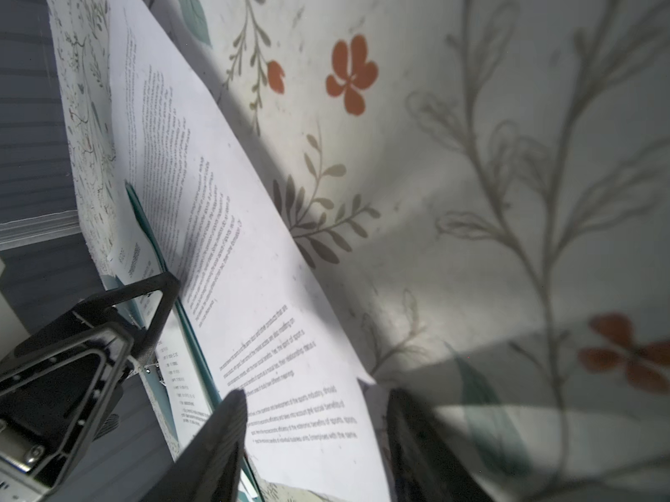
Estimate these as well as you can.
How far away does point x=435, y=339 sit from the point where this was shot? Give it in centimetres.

8.0

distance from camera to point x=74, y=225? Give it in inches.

29.0

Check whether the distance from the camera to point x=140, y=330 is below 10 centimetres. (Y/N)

N

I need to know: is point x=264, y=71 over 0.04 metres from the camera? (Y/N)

Y

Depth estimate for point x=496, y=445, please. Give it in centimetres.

7.7

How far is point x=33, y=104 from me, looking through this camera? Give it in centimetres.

41.4

